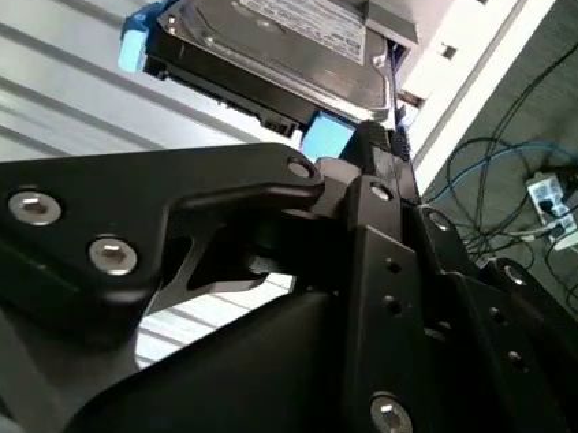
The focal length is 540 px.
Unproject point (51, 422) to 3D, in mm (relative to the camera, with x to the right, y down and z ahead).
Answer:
(-28, 24, 68)

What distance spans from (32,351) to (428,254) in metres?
0.074

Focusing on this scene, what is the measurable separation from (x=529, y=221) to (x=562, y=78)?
15.63 inches

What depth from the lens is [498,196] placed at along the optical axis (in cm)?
135.1

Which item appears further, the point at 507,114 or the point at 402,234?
the point at 507,114

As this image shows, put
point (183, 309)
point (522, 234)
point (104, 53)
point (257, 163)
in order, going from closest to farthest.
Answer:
point (257, 163) → point (104, 53) → point (183, 309) → point (522, 234)

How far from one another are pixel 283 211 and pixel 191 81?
115 millimetres

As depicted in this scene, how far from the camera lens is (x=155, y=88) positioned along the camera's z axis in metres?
0.383

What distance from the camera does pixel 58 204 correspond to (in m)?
0.079

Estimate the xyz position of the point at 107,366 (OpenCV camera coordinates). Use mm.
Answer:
(-23, 20, 74)

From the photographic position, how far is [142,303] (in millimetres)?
73

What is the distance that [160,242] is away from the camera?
3.17 inches

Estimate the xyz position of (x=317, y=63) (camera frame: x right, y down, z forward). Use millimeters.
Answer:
(12, -64, 224)

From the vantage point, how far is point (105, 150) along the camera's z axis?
1.376 feet

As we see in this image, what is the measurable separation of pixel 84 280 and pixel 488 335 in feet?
0.199

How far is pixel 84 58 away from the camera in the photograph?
377 mm

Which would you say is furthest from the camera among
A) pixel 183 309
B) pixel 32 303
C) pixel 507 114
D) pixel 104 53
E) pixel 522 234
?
pixel 522 234

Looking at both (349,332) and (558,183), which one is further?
(558,183)

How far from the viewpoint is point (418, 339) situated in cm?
7.9

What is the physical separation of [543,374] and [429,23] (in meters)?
0.285

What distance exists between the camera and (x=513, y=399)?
7.4 cm

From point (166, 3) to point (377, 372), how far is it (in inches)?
7.42
